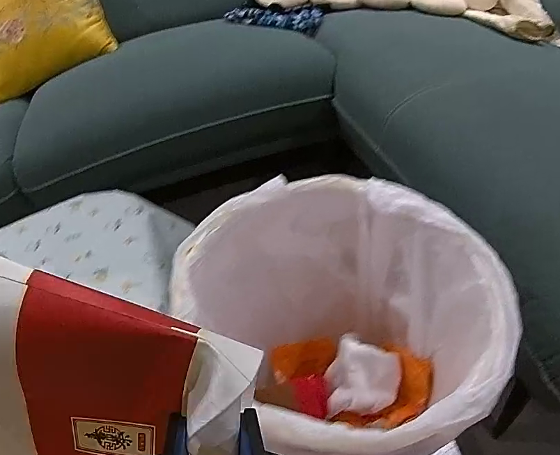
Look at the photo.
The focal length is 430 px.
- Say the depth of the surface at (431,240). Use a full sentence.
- The range from the camera to the surface at (431,240) is 0.362 m.
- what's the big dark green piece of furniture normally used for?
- it's for people to sit or lounge on.
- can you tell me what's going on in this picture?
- a gripper is holding a red and cream paper item next to a lined bin with some trash in it, with a dark green sofa behind.
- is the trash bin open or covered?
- open at the top
